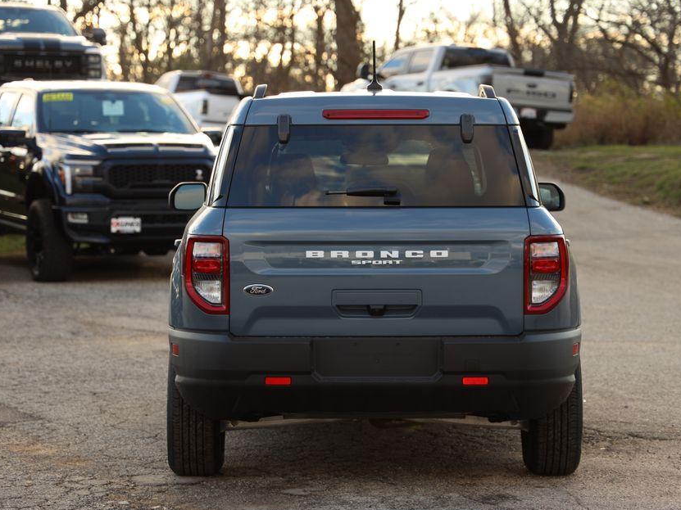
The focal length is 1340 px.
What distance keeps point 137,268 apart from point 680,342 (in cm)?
773

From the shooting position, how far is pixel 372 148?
5929 millimetres

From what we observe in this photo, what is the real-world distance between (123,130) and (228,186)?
370 inches

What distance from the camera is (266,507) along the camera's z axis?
562 centimetres

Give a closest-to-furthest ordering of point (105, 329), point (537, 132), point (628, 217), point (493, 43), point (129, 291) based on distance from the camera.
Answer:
point (105, 329), point (129, 291), point (628, 217), point (537, 132), point (493, 43)

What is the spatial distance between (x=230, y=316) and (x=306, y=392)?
1.45 ft

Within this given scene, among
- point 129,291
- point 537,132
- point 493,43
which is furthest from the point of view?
point 493,43

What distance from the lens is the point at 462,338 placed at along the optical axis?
18.0 feet

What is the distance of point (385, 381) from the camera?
549 centimetres

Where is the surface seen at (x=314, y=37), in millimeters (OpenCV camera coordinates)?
(-920, -7654, 47068)

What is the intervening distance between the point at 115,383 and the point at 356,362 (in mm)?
3496

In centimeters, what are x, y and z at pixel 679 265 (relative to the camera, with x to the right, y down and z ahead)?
(405, 13, 1592)

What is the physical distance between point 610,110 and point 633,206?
920 cm

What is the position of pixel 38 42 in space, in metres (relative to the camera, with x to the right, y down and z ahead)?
(-4.82, -3.39, 21.43)

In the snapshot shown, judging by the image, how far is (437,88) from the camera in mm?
26306

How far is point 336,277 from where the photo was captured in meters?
5.49

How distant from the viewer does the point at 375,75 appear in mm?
6757

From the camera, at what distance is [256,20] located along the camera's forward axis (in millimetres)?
47478

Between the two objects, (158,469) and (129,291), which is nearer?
(158,469)

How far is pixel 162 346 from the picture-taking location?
33.1 ft

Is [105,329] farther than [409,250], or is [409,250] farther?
[105,329]

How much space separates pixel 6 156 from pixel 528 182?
34.2ft

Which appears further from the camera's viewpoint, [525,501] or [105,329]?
[105,329]
